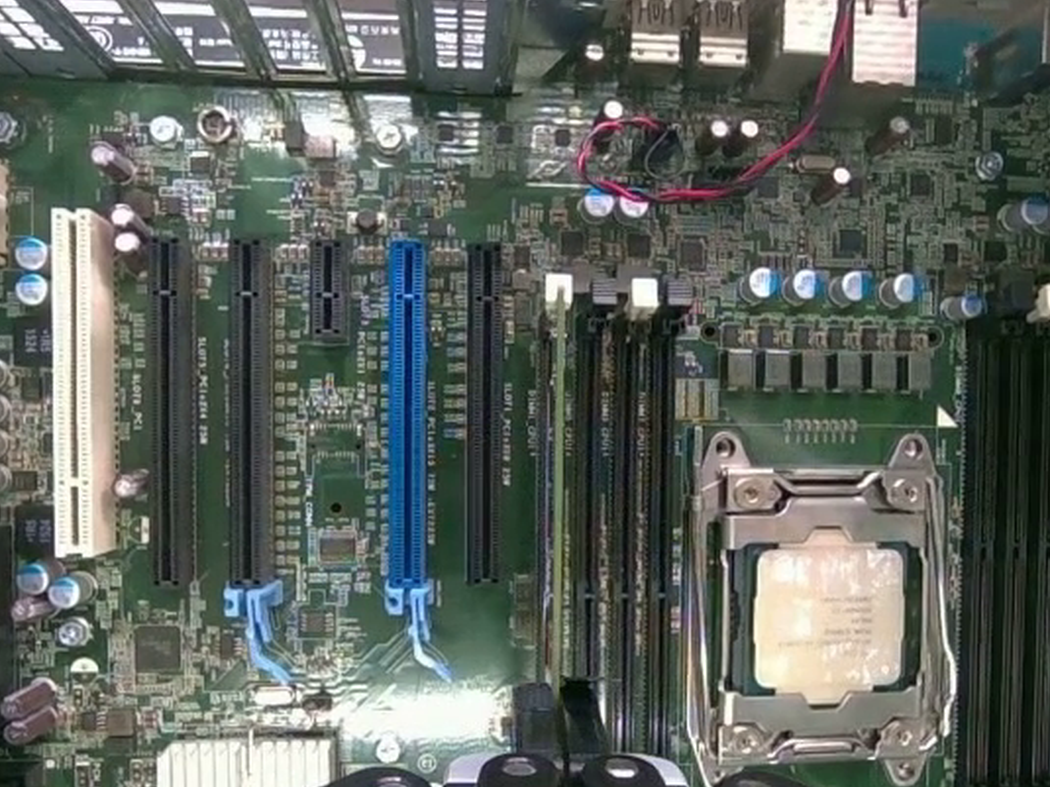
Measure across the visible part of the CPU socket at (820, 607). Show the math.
Physical span ≈ 8.3 cm
Edges: (819, 759), (822, 467)
Span in the image = sqrt((822 - 819)^2 + (759 - 467)^2) = 292 px
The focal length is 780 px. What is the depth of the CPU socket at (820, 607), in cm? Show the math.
Distance = focal length * physical span / span in the image = 780 * 8.3 / 292 = 22.2 cm
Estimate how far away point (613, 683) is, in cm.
21.4
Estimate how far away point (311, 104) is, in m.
0.205
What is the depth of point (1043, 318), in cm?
20.9
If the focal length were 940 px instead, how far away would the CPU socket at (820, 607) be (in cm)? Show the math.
Distance = focal length * physical span / span in the image = 940 * 8.3 / 292 = 26.7 cm
